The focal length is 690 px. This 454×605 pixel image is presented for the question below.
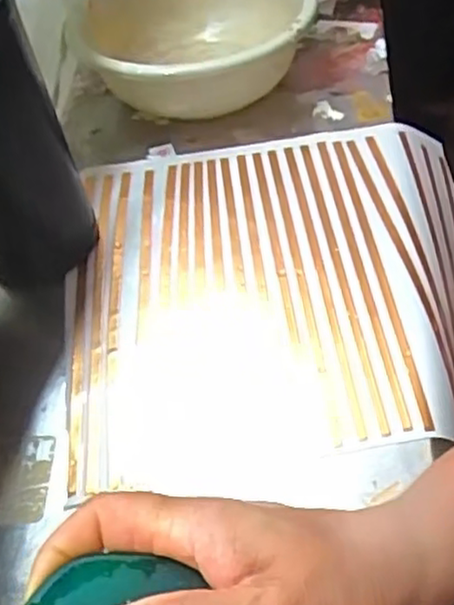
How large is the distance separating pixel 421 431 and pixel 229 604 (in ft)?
0.59

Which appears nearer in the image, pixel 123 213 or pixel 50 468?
pixel 50 468

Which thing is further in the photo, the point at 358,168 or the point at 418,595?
the point at 358,168

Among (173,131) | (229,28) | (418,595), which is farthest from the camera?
(229,28)

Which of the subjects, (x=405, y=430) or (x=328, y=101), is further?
(x=328, y=101)

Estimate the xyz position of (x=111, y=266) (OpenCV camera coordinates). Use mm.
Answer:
(-75, -23, 459)

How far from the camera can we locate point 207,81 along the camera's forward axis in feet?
1.66

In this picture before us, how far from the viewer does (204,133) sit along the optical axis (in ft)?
1.84

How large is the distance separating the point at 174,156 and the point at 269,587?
1.227ft

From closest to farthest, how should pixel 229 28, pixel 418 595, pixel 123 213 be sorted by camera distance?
pixel 418 595 → pixel 123 213 → pixel 229 28

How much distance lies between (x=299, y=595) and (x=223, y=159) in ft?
1.22

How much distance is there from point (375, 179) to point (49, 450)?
290 mm

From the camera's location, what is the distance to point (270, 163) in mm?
503

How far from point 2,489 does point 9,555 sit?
1.51 inches

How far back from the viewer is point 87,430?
1.278ft

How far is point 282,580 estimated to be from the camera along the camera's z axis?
0.701ft

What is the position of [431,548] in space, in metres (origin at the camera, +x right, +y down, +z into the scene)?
(0.071, 0.085, 0.233)

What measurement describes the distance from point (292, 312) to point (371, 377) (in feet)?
0.22

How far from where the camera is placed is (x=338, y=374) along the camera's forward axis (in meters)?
0.39

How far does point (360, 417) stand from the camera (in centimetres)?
37.0

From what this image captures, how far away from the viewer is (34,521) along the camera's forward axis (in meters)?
0.36

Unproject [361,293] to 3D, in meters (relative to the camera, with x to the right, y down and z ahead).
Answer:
(0.082, -0.005, 0.419)

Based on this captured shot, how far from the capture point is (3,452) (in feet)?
1.29
